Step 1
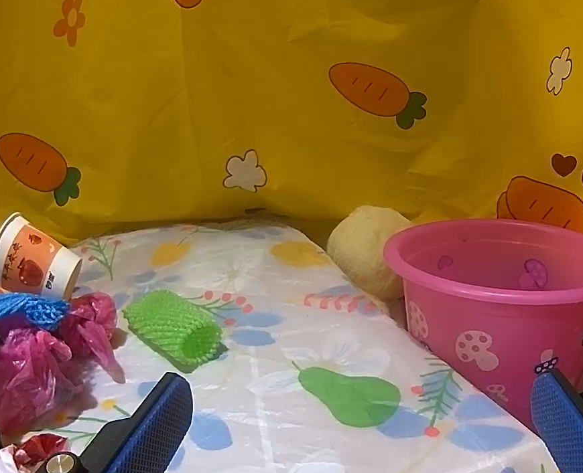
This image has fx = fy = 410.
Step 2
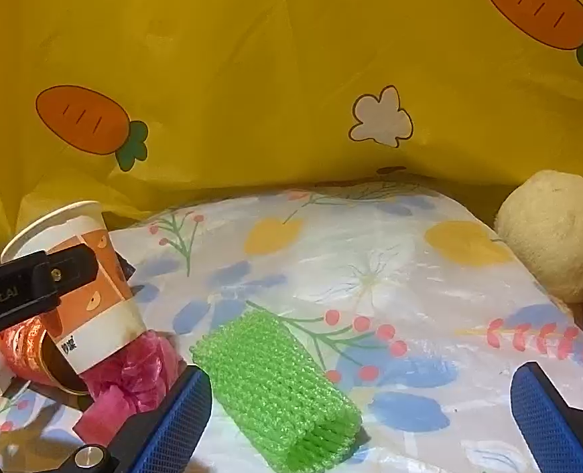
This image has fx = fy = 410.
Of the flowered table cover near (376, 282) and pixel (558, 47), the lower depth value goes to the flowered table cover near (376, 282).
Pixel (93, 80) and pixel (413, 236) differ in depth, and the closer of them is pixel (413, 236).
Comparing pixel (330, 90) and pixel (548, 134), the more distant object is pixel (548, 134).
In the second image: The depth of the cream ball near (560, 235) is 32.1 centimetres.
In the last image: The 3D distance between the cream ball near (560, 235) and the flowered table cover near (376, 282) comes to 18.5 centimetres.
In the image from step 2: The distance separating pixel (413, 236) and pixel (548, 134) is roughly 25.9 centimetres.
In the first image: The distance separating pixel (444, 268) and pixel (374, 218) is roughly 15.1 centimetres.
